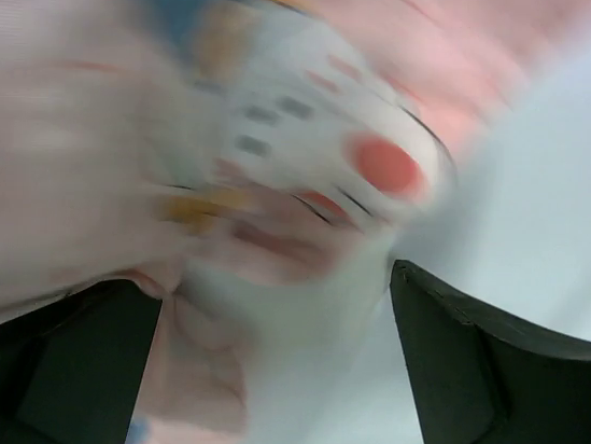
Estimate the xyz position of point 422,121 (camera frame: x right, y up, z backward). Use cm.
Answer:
(3.6, 2.9, -12.0)

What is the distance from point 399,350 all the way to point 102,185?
0.402ft

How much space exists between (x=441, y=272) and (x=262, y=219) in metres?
0.067

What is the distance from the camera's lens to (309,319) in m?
0.148

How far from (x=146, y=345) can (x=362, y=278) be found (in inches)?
2.91

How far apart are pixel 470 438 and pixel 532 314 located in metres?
0.089

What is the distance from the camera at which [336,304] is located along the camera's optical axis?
14.7 centimetres

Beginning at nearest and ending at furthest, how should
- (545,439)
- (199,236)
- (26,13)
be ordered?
(545,439) < (26,13) < (199,236)

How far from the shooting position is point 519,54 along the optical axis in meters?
0.113

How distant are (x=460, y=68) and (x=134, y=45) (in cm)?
8.7

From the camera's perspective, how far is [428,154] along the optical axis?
0.125 metres

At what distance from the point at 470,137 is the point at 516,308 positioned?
71 mm

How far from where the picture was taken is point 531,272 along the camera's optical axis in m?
0.147

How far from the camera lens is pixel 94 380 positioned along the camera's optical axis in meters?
0.099

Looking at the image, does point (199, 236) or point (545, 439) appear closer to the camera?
point (545, 439)

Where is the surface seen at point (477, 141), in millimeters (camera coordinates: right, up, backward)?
(54, 24, -125)

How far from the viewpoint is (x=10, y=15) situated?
0.100 metres

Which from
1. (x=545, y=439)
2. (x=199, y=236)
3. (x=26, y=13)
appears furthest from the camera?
(x=199, y=236)

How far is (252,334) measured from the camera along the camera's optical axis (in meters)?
0.148

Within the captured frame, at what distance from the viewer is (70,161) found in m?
0.112

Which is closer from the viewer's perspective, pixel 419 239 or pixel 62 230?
pixel 62 230

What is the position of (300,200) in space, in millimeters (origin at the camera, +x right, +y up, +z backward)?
(2, 6, -125)

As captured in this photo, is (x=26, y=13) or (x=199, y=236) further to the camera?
(x=199, y=236)
